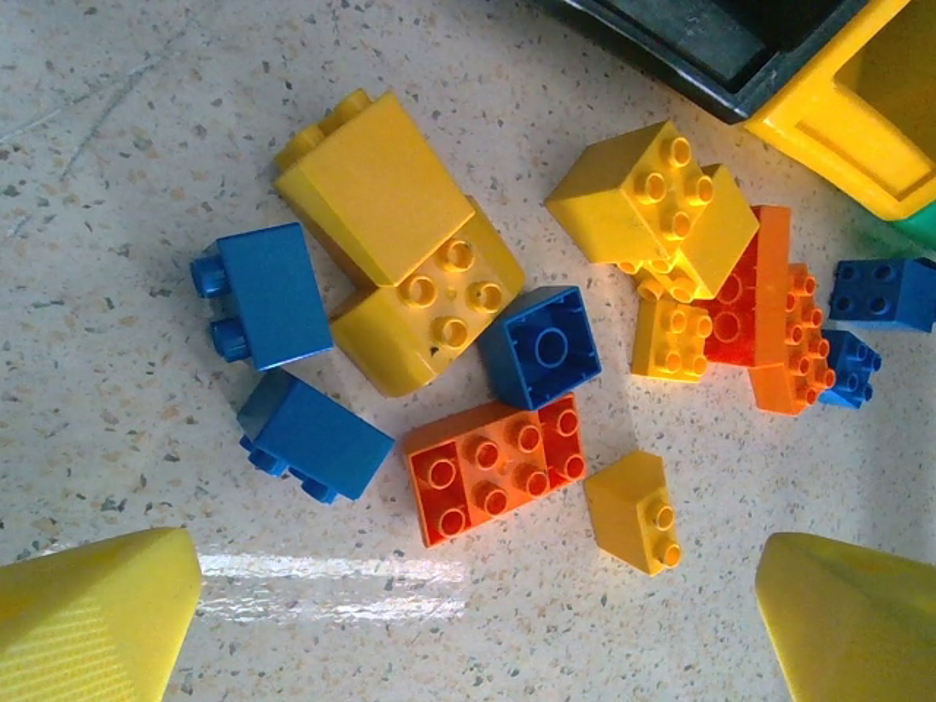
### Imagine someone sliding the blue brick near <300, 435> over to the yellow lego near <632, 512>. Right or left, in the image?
right

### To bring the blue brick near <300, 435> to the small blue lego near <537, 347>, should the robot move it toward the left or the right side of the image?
right

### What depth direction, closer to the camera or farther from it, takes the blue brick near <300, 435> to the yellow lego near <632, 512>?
farther

